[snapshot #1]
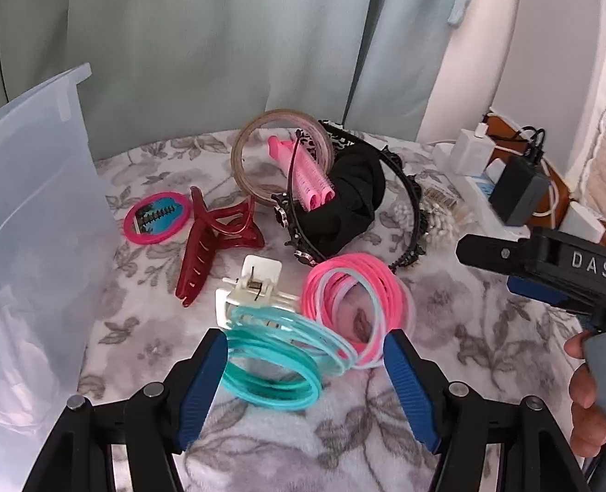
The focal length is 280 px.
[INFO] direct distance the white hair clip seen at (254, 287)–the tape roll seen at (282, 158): 13.1 cm
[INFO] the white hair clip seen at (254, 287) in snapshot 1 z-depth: 15.3 cm
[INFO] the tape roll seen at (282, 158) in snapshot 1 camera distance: 23.9 cm
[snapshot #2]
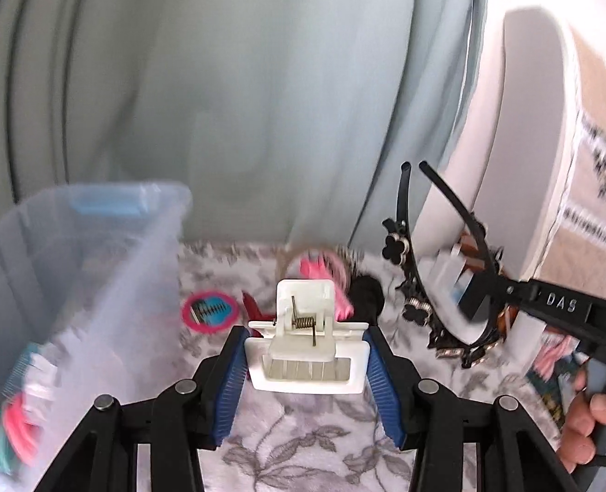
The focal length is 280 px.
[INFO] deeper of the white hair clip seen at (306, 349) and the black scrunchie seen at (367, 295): the black scrunchie
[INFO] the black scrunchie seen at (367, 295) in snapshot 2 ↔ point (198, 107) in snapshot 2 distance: 32.0 cm
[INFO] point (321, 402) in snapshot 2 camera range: 24.1 cm
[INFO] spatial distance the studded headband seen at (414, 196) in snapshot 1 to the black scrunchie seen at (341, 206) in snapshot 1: 7.5 cm
